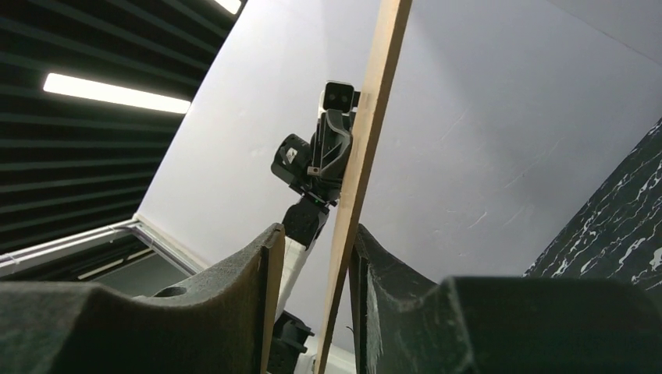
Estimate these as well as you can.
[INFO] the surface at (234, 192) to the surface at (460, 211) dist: 59.3 cm.
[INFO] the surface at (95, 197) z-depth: 268.6 cm.
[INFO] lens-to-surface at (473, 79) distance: 77.7 cm.
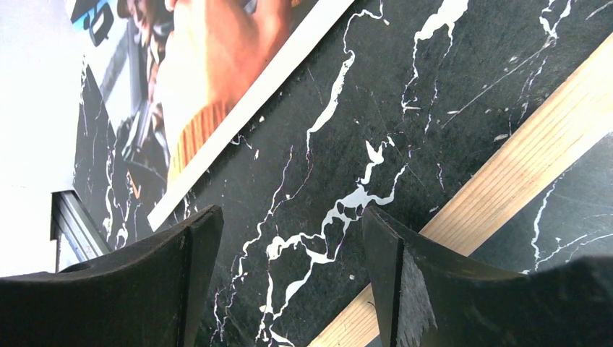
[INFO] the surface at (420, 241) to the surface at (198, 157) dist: 19.5 cm.
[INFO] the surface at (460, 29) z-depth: 13.0 cm.
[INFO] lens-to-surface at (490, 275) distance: 6.4 cm.
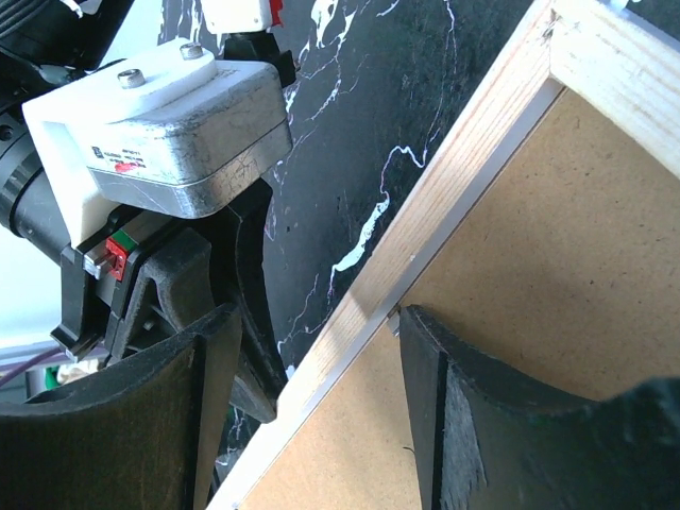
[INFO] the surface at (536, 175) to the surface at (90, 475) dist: 10.7 cm.
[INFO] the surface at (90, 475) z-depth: 5.9 cm.
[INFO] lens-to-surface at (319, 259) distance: 21.9 cm.
